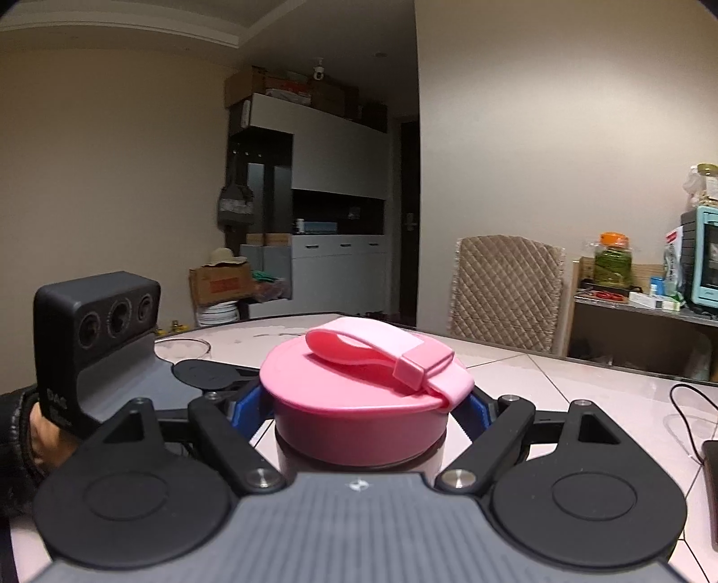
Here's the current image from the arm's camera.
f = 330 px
Tell me how far into the scene the point at (x=305, y=217) sits, measured from the camera. [feet]
8.8
Relative to the camera, is the point at (x=466, y=498) nearer than the point at (x=272, y=191)?
yes
Find the distance between the point at (x=328, y=450) and the camera. [feet]
0.4
Find which of the point at (x=233, y=69) and the point at (x=389, y=307) lies farther from the camera.
point at (x=389, y=307)
Determine whether the point at (x=120, y=428) is positioned at a distance of less than 0.095 feet from the camera.
no
How far apart, point to point, are the point at (x=233, y=69) and the point at (x=305, y=217)? [feet]
4.6
